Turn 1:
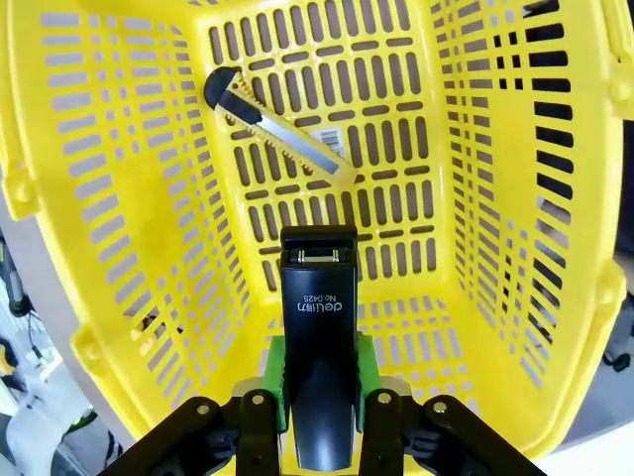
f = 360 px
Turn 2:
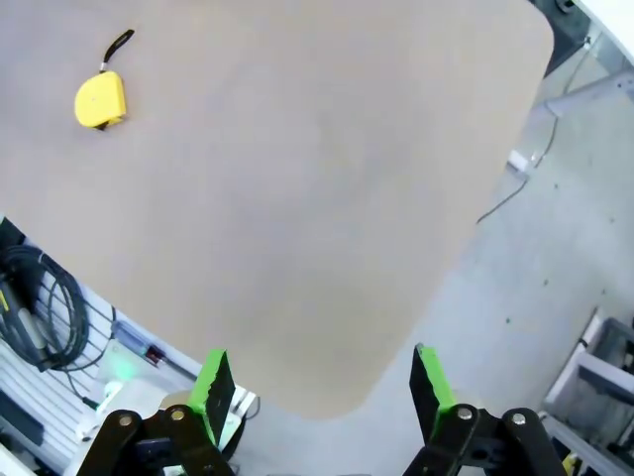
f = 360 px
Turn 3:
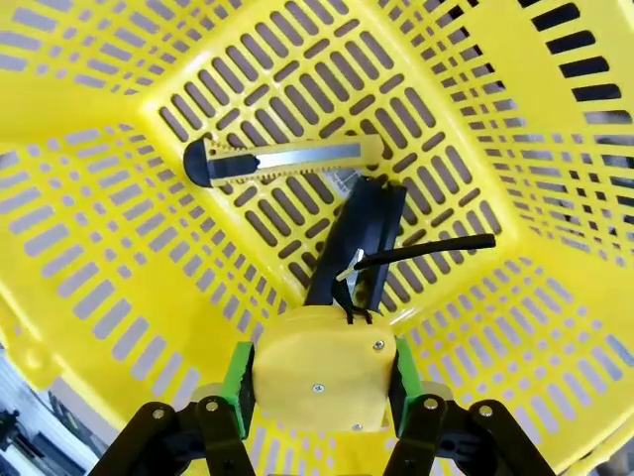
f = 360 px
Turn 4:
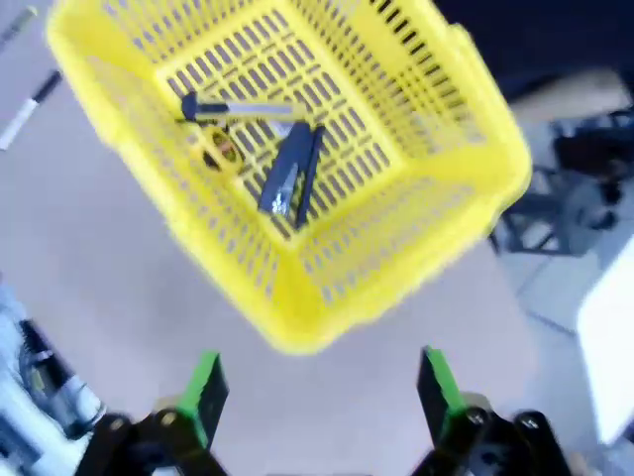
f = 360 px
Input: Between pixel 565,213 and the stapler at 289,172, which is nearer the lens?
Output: the stapler at 289,172
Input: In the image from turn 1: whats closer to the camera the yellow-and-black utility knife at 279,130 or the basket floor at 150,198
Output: the basket floor
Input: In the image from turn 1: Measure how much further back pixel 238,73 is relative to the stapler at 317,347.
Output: approximately 13.8 cm
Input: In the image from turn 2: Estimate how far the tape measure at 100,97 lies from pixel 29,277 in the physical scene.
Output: approximately 37.1 cm
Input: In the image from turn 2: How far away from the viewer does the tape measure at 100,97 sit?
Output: approximately 30.8 cm
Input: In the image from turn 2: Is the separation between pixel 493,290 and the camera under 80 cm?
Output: no
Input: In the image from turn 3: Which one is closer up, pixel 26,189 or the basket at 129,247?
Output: pixel 26,189
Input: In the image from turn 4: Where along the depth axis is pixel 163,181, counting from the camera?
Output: approximately 22.6 cm
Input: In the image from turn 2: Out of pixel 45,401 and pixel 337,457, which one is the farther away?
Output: pixel 337,457
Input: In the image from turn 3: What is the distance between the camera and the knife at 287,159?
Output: approximately 24.7 cm
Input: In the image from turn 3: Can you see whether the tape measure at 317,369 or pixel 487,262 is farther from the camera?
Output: pixel 487,262
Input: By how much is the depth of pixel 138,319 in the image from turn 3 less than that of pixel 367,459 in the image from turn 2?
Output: 117.5 cm
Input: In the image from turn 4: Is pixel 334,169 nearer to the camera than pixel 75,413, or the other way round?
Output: pixel 334,169
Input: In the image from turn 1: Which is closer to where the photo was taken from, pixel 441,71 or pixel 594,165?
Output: pixel 594,165
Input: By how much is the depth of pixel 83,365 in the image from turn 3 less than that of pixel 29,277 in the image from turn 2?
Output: 35.6 cm
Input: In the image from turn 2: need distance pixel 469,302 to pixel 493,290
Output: approximately 11.8 cm
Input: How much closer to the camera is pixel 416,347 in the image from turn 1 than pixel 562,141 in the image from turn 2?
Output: 98.0 cm
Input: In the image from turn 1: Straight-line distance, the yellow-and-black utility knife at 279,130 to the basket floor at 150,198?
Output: approximately 11.4 cm
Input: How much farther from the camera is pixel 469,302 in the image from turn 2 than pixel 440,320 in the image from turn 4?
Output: 79.7 cm
